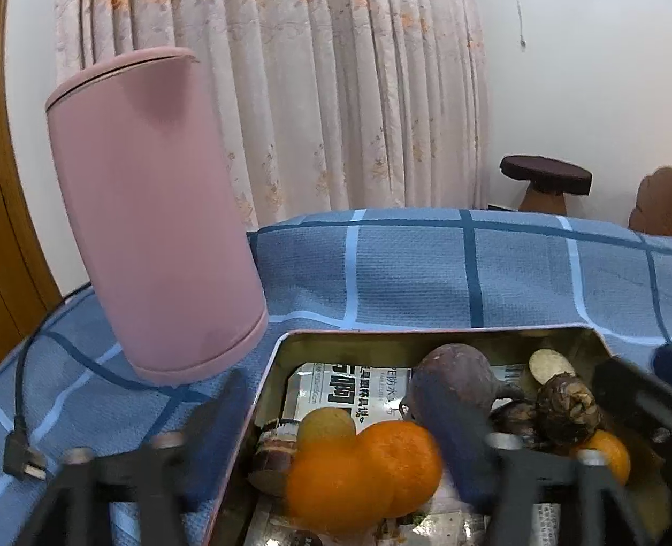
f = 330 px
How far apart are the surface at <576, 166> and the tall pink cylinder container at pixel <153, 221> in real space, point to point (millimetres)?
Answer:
~2375 millimetres
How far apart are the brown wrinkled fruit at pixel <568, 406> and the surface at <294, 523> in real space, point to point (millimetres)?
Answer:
~140 millimetres
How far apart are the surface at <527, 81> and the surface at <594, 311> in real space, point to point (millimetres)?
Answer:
~2425 millimetres
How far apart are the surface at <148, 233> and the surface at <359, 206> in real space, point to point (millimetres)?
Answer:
~1242 millimetres
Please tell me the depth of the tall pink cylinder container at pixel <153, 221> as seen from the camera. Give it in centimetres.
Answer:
~17.5 centimetres
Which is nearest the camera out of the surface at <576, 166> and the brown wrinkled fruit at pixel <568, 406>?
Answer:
The brown wrinkled fruit at pixel <568, 406>
